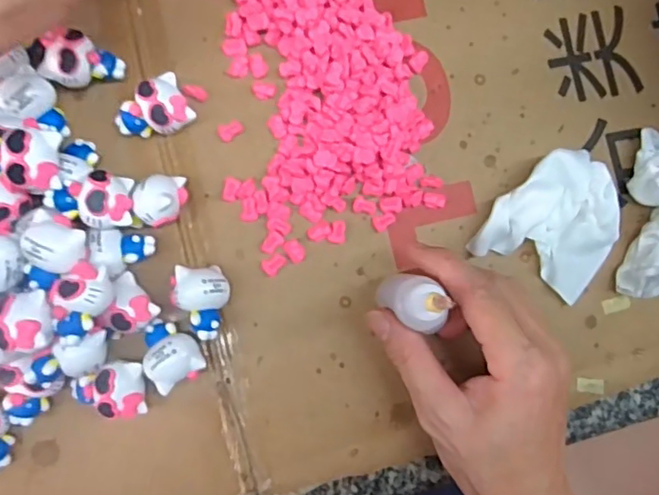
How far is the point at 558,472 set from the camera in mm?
258

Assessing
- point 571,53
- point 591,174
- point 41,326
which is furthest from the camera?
point 571,53

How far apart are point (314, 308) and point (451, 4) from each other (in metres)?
0.183

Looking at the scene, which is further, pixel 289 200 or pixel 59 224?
pixel 289 200

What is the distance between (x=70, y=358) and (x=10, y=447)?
0.064 metres

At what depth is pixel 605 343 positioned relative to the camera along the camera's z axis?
1.000 ft

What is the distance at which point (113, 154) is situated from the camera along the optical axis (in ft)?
1.004

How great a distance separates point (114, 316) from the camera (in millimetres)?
274

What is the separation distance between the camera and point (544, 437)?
24.3 centimetres

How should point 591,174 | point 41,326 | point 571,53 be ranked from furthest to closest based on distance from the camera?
point 571,53 > point 591,174 > point 41,326

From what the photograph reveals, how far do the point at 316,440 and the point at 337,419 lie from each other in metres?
0.015

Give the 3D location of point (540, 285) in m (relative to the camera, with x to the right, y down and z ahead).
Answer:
(0.115, 0.021, 0.303)

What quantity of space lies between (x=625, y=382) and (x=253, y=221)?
8.72 inches

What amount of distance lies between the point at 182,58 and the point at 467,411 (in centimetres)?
22.7

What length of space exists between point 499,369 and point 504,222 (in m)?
0.085

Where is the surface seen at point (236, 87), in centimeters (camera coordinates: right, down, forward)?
(-4.6, -8.2, 31.1)

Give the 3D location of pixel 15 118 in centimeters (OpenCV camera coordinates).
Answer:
(-14.2, -5.8, 28.4)

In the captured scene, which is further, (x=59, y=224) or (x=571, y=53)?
(x=571, y=53)

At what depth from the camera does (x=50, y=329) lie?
258mm

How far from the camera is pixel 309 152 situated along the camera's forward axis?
0.301 meters

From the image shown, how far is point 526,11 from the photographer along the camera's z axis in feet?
1.054

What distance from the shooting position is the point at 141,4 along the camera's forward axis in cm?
31.6

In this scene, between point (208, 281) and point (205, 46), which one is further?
point (205, 46)
